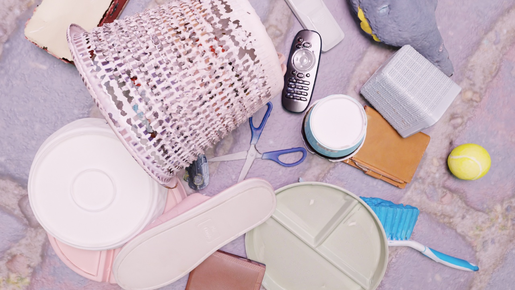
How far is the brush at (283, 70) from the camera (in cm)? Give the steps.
Edges: (279, 52), (243, 123)
Physical size parallel to the image plane ≈ 12.7 cm
Size in the image = sqrt((279 - 243)^2 + (123 - 52)^2) = 80 px
Focal length ≈ 370 px
Depth = focal length * physical size / size in the image = 370 * 12.7 / 80 = 58.7 cm
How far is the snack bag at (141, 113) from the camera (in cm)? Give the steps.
Edges: (131, 77), (151, 137)
Physical size parallel to the image plane ≈ 10.0 cm
Size in the image = sqrt((151 - 131)^2 + (137 - 77)^2) = 63 px
Depth = focal length * physical size / size in the image = 370 * 10.0 / 63 = 58.7 cm
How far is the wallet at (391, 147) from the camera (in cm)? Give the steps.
Edges: (363, 107), (429, 139)
Physical size parallel to the image plane ≈ 12.8 cm
Size in the image = sqrt((429 - 363)^2 + (139 - 107)^2) = 73 px
Depth = focal length * physical size / size in the image = 370 * 12.8 / 73 = 64.9 cm
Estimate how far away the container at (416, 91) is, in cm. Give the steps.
Edges: (382, 63), (438, 120)
Physical size parallel to the image plane ≈ 12.8 cm
Size in the image = sqrt((438 - 382)^2 + (120 - 63)^2) = 80 px
Depth = focal length * physical size / size in the image = 370 * 12.8 / 80 = 59.2 cm
